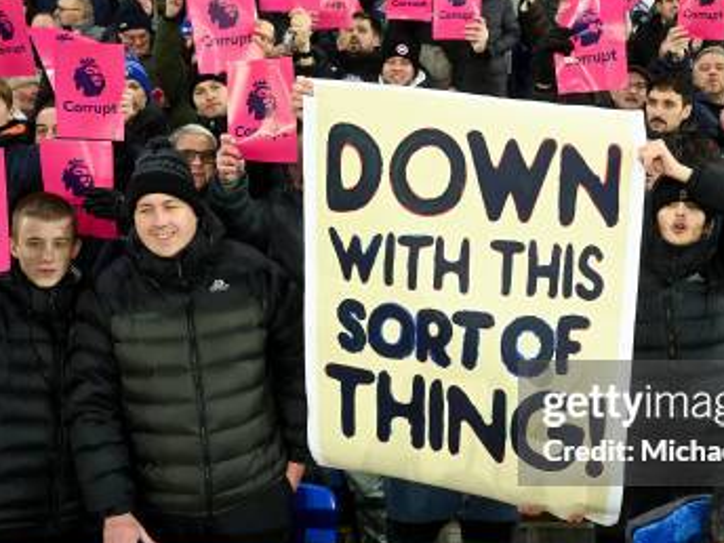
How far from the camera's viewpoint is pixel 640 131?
2.84 meters

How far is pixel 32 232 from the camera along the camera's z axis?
3.36 metres

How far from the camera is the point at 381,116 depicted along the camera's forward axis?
294 cm

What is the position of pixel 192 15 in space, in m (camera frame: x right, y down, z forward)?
(-0.75, -1.14, 5.35)

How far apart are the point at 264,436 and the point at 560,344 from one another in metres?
0.89

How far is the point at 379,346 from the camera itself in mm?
2980

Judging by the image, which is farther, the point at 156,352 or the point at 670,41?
the point at 670,41

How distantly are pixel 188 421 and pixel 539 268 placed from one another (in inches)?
40.3

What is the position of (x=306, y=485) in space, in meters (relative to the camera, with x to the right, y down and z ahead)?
(-0.17, 0.65, 3.61)

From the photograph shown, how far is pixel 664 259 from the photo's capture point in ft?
11.3

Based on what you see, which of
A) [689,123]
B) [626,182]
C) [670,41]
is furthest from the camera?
[670,41]

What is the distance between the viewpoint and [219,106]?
219 inches

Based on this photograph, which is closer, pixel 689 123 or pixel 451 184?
pixel 451 184

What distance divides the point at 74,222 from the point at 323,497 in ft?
3.55

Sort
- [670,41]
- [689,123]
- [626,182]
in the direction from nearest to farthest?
[626,182] < [689,123] < [670,41]

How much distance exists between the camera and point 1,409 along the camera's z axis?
3.25 m

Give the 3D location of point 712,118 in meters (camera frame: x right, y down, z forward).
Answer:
(1.73, -0.75, 5.84)

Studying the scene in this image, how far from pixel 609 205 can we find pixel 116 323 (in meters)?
1.31

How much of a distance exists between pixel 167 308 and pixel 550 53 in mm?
4462

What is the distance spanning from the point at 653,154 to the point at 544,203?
30cm

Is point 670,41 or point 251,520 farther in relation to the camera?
point 670,41

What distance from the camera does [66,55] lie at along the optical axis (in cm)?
439

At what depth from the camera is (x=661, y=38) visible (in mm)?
7782
